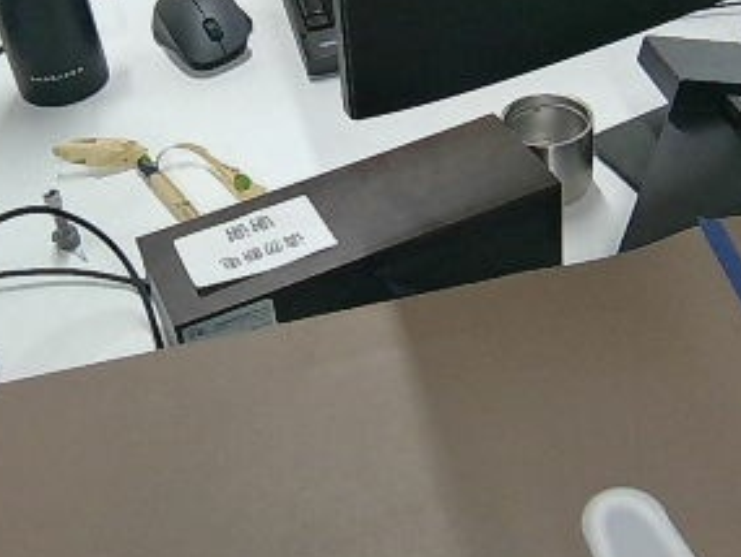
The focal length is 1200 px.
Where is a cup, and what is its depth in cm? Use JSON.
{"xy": [552, 123], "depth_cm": 75.4}
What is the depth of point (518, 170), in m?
0.677
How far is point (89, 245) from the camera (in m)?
0.778
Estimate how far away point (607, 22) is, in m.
0.636
